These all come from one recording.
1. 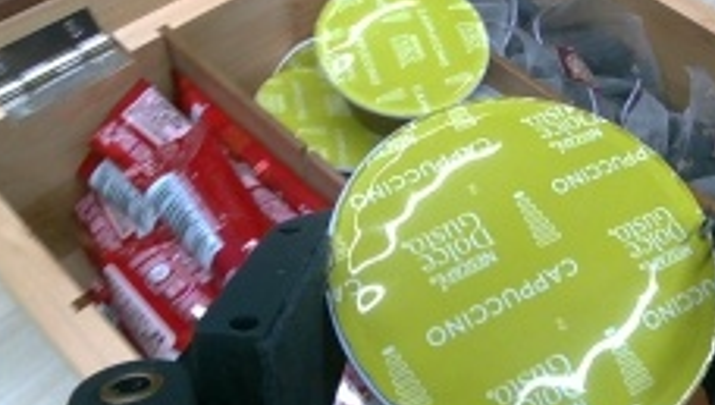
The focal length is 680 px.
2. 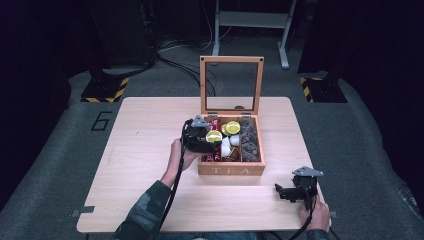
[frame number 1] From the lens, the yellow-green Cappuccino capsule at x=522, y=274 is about 8.7 cm away.
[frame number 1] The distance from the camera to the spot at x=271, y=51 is 26.6 cm.
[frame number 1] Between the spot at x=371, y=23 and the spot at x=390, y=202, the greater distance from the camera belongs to the spot at x=371, y=23.
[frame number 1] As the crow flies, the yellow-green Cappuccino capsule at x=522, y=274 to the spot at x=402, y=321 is 1.7 cm.
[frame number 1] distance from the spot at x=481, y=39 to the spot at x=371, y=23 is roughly 3.4 cm
